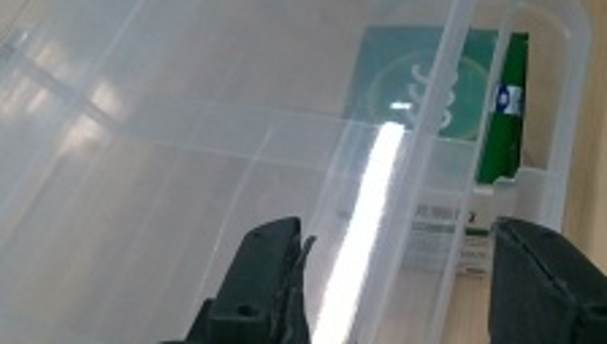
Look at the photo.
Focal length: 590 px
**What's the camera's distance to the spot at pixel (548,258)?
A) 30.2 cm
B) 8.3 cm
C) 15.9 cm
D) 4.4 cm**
B

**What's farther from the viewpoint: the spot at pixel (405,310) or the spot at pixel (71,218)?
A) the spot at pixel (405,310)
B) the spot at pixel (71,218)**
B

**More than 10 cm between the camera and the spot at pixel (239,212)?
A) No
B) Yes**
B

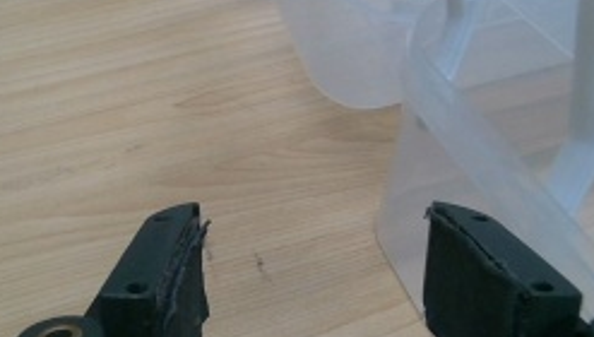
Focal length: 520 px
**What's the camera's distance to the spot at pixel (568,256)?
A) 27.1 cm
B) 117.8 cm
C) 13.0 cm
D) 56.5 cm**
C

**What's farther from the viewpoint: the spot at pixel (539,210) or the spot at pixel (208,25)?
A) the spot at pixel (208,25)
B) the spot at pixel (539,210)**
A

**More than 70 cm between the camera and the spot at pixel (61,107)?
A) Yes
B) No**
B

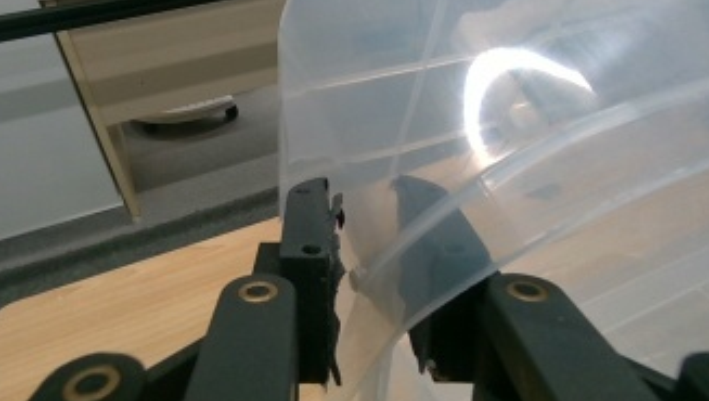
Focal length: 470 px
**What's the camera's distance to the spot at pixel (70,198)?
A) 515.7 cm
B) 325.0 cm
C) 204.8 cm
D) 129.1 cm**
D

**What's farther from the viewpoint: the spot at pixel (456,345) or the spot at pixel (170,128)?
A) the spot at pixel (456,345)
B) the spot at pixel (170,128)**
B

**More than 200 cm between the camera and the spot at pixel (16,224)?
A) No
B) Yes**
A

